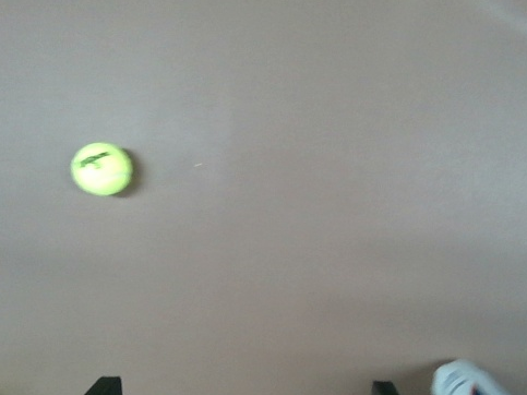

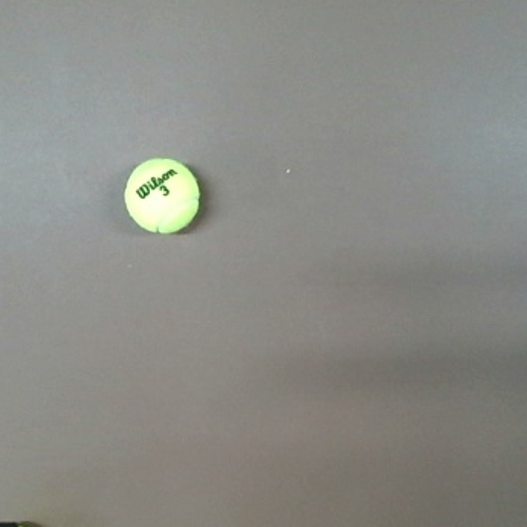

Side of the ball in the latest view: left.
